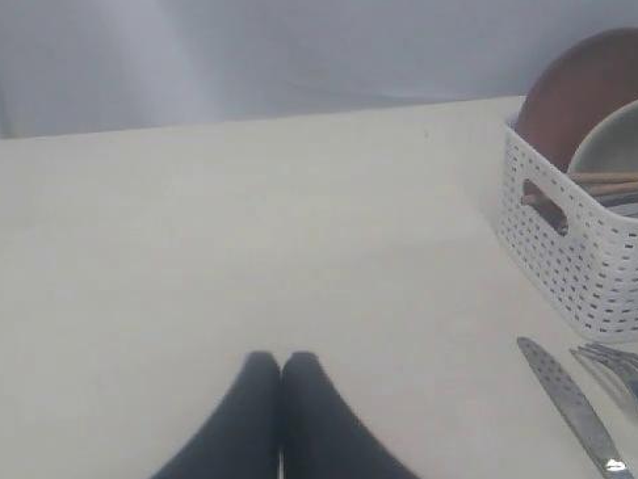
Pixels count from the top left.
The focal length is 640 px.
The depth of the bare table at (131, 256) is 48cm.
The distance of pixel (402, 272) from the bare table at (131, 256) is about 20cm.
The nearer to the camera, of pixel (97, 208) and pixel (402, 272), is pixel (402, 272).
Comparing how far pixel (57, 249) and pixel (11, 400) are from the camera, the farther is pixel (57, 249).
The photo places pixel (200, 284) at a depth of 45cm.
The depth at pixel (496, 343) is 39cm.
